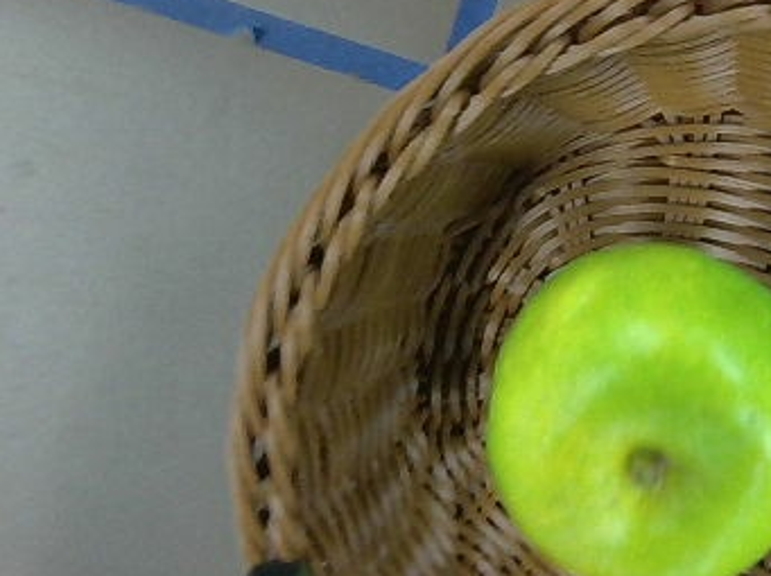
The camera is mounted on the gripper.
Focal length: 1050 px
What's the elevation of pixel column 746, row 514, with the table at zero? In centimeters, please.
Its height is 8 centimetres.

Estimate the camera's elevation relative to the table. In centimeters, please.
The camera is at 31 centimetres.

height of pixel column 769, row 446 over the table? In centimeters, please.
Its height is 8 centimetres.

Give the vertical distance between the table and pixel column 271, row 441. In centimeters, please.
It's 7 centimetres up.

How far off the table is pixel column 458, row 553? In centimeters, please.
Its height is 2 centimetres.

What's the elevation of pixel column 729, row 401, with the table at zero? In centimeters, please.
Its height is 8 centimetres.

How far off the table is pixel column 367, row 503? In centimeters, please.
It's 4 centimetres up.

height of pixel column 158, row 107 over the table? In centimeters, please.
It's 0 centimetres up.

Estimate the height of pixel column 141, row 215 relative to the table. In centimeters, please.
Its height is 0 centimetres.

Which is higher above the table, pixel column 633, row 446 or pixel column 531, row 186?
It's pixel column 633, row 446.

